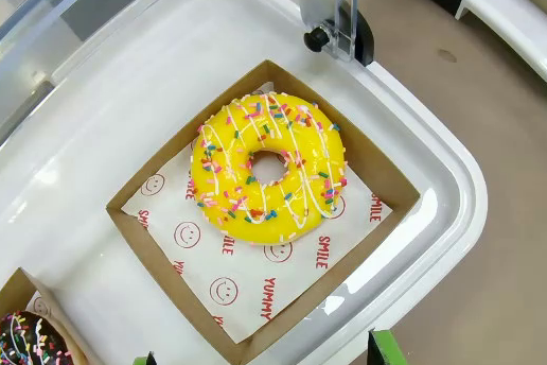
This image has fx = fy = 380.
Of the two objects, the yellow sprinkled donut located at <269, 213> and the brown cardboard box located at <370, 164>, the one with the shorter real length is the yellow sprinkled donut.
To reach the yellow sprinkled donut located at <269, 213>, the brown cardboard box located at <370, 164> would have to move horizontally in the image, toward the left.
